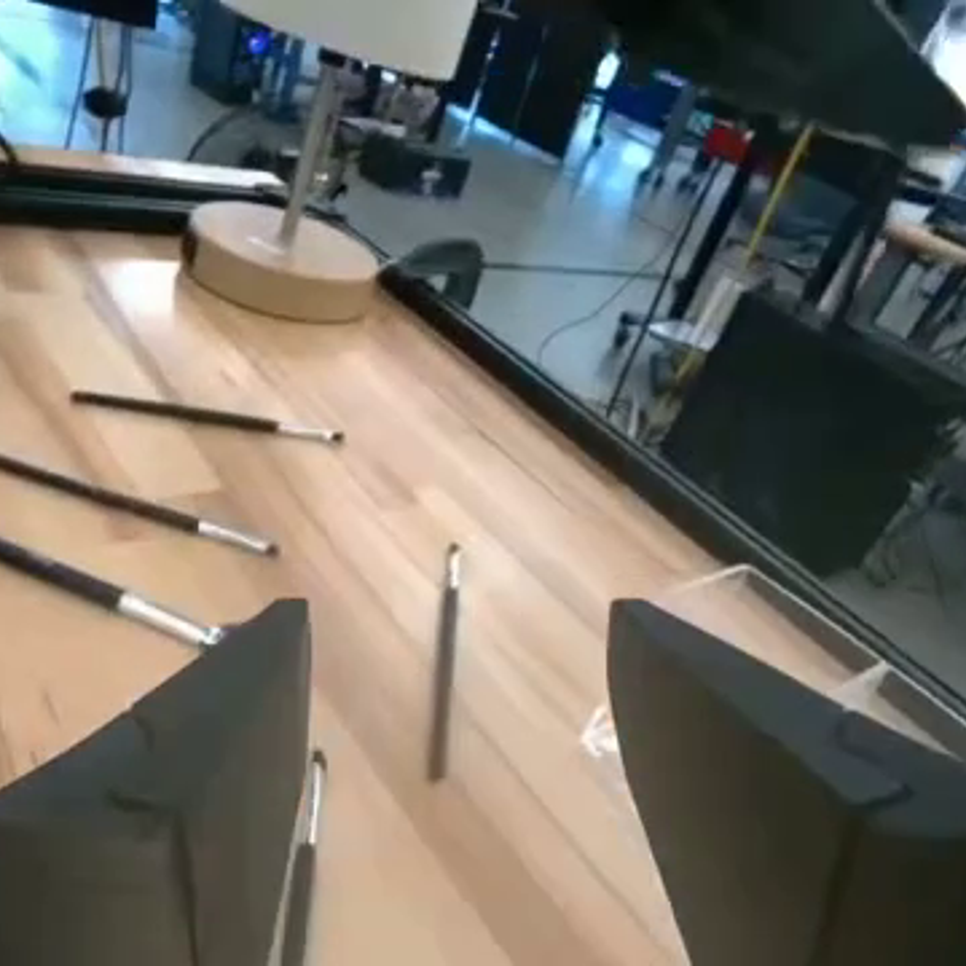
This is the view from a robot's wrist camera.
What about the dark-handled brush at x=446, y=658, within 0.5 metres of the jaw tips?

Yes

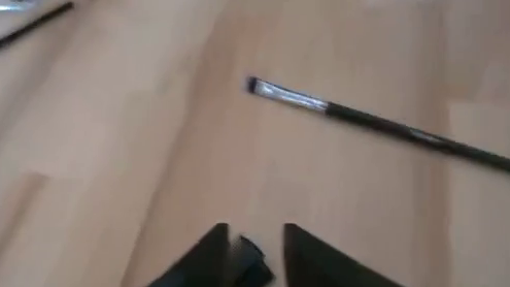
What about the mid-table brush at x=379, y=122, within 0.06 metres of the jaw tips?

No

